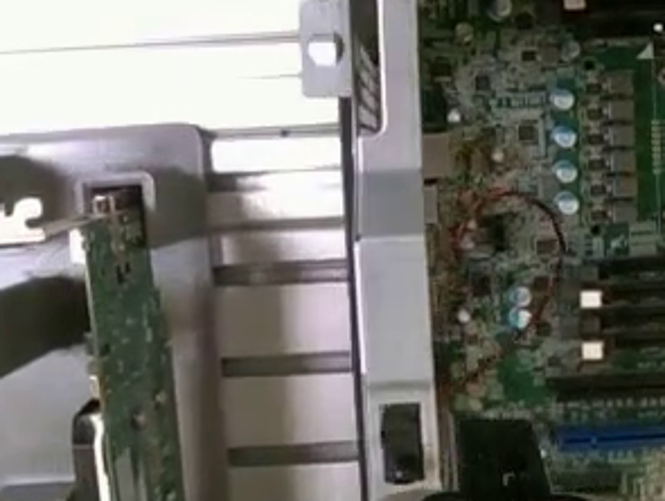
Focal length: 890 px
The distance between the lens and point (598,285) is 13.4 inches.
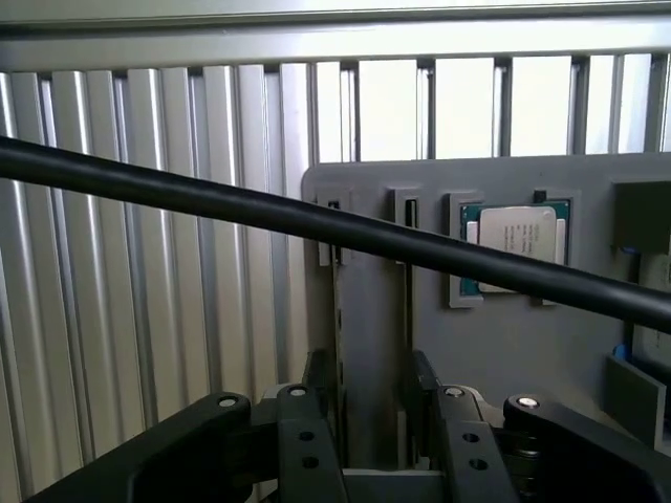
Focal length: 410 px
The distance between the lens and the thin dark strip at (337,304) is 8.4 inches.
